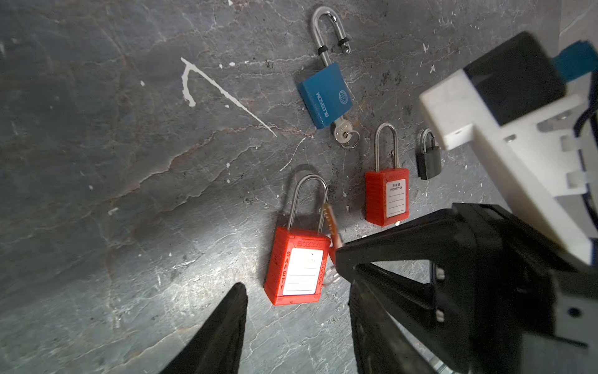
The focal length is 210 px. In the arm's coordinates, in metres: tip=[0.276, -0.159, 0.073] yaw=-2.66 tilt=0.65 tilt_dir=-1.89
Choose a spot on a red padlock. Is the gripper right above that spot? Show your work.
Red padlock: pixel (299, 265)
Going straight down, the gripper lands at: (253, 250)
Error right in the image ≈ 0.027 m
Error up in the image ≈ -0.009 m
Image right, in the arm's axes = (cos(yaw), sin(yaw)) = (cos(-2.66), sin(-2.66)) = (-0.886, -0.463)
Image up, in the arm's axes = (-sin(yaw), cos(yaw)) = (0.463, -0.886)
Move = error right · image right + error up · image up = 0.027 · (-0.886, -0.463) + (-0.009) · (0.463, -0.886) = (-0.028, -0.005) m
Goal = tip + move = (0.276, -0.159) + (-0.028, -0.005) = (0.248, -0.164) m
Distance to move = √((-0.028)² + (-0.005)²) = 0.028 m
Lined up (within 0.02 m)? 0.028 ≥ 0.02, so no
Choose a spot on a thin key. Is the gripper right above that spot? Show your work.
Thin key: pixel (331, 223)
Going straight down, the gripper lands at: (253, 250)
Error right in the image ≈ 0.060 m
Error up in the image ≈ 0.014 m
Image right, in the arm's axes = (cos(yaw), sin(yaw)) = (cos(-2.66), sin(-2.66)) = (-0.886, -0.463)
Image up, in the arm's axes = (-sin(yaw), cos(yaw)) = (0.463, -0.886)
Move = error right · image right + error up · image up = 0.060 · (-0.886, -0.463) + 0.014 · (0.463, -0.886) = (-0.047, -0.040) m
Goal = tip + move = (0.276, -0.159) + (-0.047, -0.040) = (0.229, -0.199) m
Distance to move = √((-0.047)² + (-0.040)²) = 0.062 m
Lined up (within 0.02 m)? 0.062 ≥ 0.02, so no
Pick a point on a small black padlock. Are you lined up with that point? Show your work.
Small black padlock: pixel (429, 158)
Going straight down, the gripper lands at: (253, 250)
Error right in the image ≈ 0.195 m
Error up in the image ≈ 0.066 m
Image right, in the arm's axes = (cos(yaw), sin(yaw)) = (cos(-2.66), sin(-2.66)) = (-0.886, -0.463)
Image up, in the arm's axes = (-sin(yaw), cos(yaw)) = (0.463, -0.886)
Move = error right · image right + error up · image up = 0.195 · (-0.886, -0.463) + 0.066 · (0.463, -0.886) = (-0.142, -0.149) m
Goal = tip + move = (0.276, -0.159) + (-0.142, -0.149) = (0.134, -0.308) m
Distance to move = √((-0.142)² + (-0.149)²) = 0.206 m
Lined up (within 0.02 m)? 0.206 ≥ 0.02, so no
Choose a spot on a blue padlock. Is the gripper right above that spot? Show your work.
Blue padlock: pixel (325, 93)
Going straight down, the gripper lands at: (253, 250)
Error right in the image ≈ 0.048 m
Error up in the image ≈ 0.106 m
Image right, in the arm's axes = (cos(yaw), sin(yaw)) = (cos(-2.66), sin(-2.66)) = (-0.886, -0.463)
Image up, in the arm's axes = (-sin(yaw), cos(yaw)) = (0.463, -0.886)
Move = error right · image right + error up · image up = 0.048 · (-0.886, -0.463) + 0.106 · (0.463, -0.886) = (0.007, -0.116) m
Goal = tip + move = (0.276, -0.159) + (0.007, -0.116) = (0.283, -0.275) m
Distance to move = √(0.007² + (-0.116)²) = 0.116 m
Lined up (within 0.02 m)? 0.116 ≥ 0.02, so no
